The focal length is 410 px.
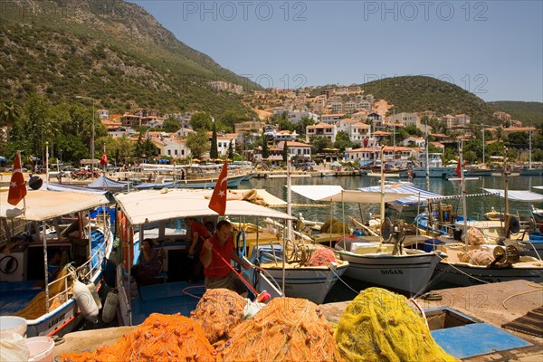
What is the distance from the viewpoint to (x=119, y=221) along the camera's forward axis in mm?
11102

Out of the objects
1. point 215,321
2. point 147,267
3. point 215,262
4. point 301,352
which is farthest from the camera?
point 147,267

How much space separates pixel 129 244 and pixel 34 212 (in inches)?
70.5

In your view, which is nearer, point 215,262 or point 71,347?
point 71,347

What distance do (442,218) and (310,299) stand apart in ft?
44.7

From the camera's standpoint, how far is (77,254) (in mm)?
10594

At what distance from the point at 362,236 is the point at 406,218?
17648 millimetres

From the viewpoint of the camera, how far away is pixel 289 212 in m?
12.6

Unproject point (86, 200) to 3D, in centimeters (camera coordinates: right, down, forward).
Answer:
(-412, 43, 922)

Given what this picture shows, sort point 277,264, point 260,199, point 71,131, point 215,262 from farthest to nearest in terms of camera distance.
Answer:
point 71,131
point 260,199
point 277,264
point 215,262

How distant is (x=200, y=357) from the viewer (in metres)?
3.81

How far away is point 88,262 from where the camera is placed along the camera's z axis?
9680 mm

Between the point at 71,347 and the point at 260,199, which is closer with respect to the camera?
the point at 71,347

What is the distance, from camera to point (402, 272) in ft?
41.8

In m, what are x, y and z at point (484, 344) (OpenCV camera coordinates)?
(2.90, 2.22, 5.64)

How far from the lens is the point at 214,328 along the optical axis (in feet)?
15.3

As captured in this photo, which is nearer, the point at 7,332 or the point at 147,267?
the point at 7,332

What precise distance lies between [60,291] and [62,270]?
47cm

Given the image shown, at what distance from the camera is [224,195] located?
6.46m

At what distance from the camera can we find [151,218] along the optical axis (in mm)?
6434

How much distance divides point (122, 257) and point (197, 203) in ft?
7.90

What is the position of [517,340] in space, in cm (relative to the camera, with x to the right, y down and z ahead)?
(344, 224, 581)

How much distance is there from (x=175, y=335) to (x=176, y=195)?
5.64 meters
